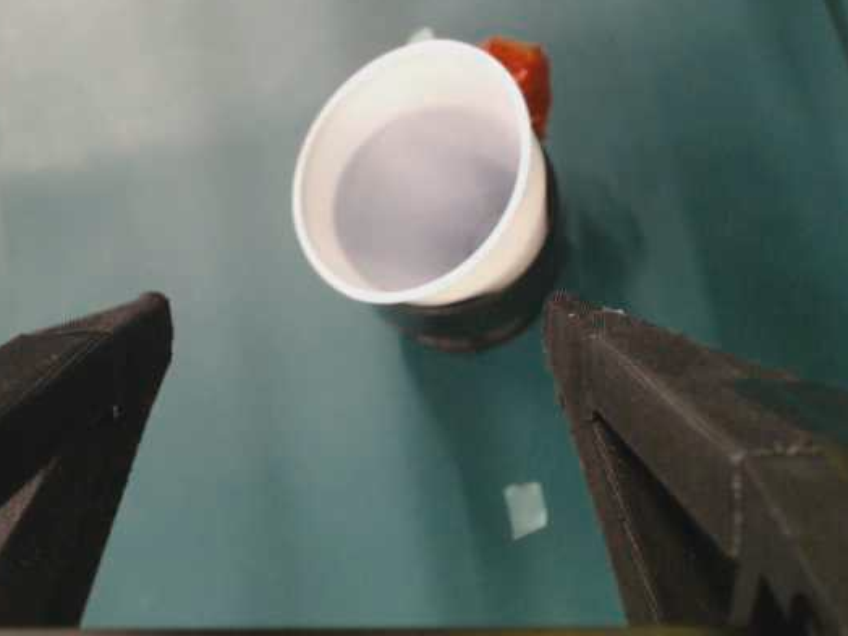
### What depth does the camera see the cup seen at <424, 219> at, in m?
Roughly 0.358 m.

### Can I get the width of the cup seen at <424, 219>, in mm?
Just about 81 mm.

